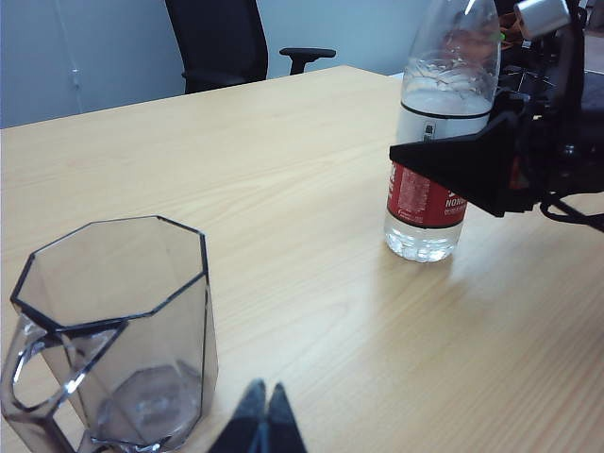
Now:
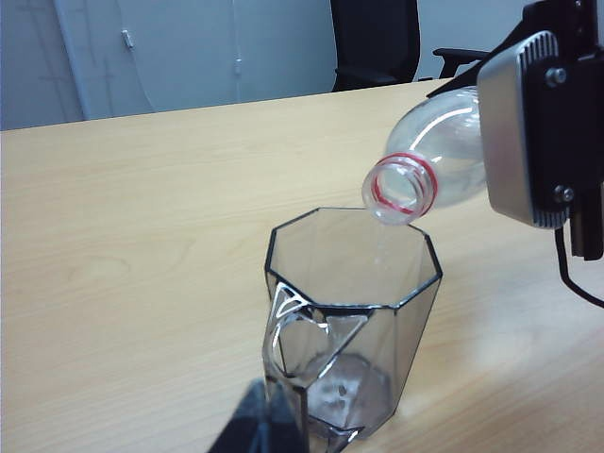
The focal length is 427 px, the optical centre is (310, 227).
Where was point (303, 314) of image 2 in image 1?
[52, 341]
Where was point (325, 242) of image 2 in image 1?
[106, 258]
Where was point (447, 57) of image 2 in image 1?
[294, 56]
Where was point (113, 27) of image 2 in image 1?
out of view
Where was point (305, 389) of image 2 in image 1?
[47, 419]
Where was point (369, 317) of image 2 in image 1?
[121, 330]
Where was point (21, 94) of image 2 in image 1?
out of view
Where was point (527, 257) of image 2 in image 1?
[343, 238]
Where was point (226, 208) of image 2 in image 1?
[36, 235]
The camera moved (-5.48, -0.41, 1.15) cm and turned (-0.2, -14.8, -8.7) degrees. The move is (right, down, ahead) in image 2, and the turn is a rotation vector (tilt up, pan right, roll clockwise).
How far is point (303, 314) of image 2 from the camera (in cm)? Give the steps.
In image 1: (52, 341)
Lens distortion: small
Corrected for the turn = (52, 341) rotated by (0.2, 14.8, 8.7) degrees = (173, 299)
Disparity in x = 173 - 303 = -130 px
Pixels from centre = 173 - 310 = -137 px
Depth = (focal length × move right - pixels from centre × move ahead) / disparity = (427 × (-5.48) - (-137) × 1.15) / (-130) = (-2339.96 - (-157.55)) / (-130) = -2182.41 / (-130) = 16.8 cm
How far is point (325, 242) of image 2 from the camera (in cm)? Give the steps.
In image 1: (106, 258)
Lens distortion: small
Corrected for the turn = (106, 258) rotated by (0.2, 14.8, 8.7) degrees = (227, 233)
Disparity in x = 227 - 325 = -98 px
Pixels from centre = 227 - 310 = -83 px
Depth = (focal length × move right - pixels from centre × move ahead) / disparity = (427 × (-5.48) - (-83) × 1.15) / (-98) = (-2339.96 - (-95.45)) / (-98) = -2244.51 / (-98) = 22.9 cm
